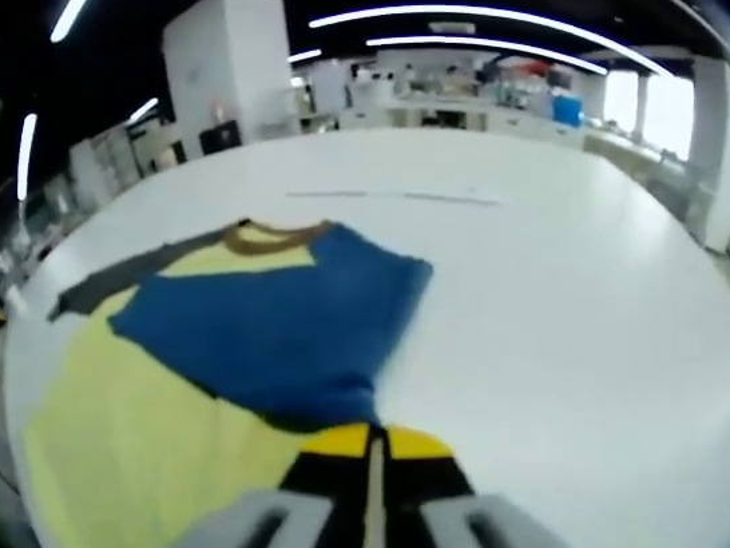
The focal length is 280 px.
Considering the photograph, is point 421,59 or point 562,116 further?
point 421,59

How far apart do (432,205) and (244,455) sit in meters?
0.312

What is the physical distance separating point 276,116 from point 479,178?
2453 mm

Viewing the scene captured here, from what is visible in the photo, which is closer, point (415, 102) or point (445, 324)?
point (445, 324)

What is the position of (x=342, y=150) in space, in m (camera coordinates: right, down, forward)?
(-0.054, -0.300, 0.632)

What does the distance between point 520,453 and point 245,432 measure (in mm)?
144

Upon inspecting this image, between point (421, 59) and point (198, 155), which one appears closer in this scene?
point (198, 155)

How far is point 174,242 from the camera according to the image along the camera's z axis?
1.123 ft

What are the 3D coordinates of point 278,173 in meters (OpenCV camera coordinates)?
(-0.178, -0.212, 0.540)

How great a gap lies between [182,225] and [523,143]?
2.805ft

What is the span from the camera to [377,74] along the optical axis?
5.196 meters

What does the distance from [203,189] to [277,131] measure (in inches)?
94.82

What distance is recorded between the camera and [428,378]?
14.7 centimetres

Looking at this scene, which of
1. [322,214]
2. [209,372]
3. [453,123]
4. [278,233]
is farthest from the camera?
[453,123]

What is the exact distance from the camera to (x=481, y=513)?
1.79 inches

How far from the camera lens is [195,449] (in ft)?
0.378

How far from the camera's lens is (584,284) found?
0.191 m

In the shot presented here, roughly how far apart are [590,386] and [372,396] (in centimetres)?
13.4

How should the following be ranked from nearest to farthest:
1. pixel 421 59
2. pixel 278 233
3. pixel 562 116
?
pixel 278 233, pixel 562 116, pixel 421 59

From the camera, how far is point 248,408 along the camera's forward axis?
0.136m

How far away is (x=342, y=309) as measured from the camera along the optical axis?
0.626ft

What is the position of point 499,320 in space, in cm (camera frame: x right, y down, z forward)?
(9.1, 3.0, 17.4)

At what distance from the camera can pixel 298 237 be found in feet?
0.924
